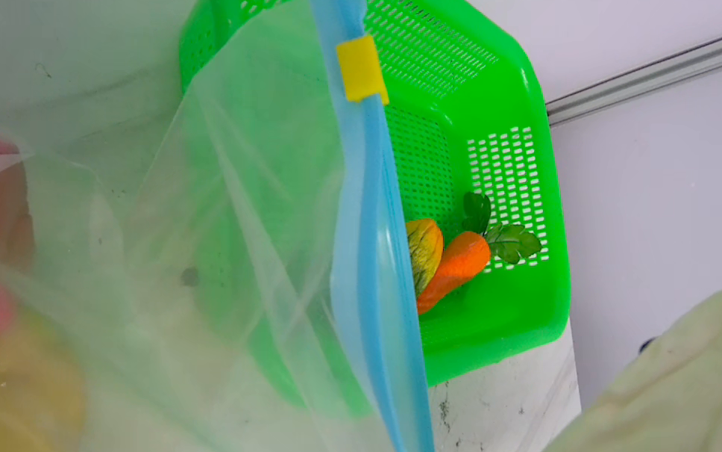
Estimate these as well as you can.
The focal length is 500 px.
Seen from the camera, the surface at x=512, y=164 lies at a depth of 51.4 centimetres.
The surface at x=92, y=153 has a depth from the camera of 27.9 centimetres.
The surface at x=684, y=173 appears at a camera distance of 68.7 centimetres.
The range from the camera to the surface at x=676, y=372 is 9.7 centimetres.
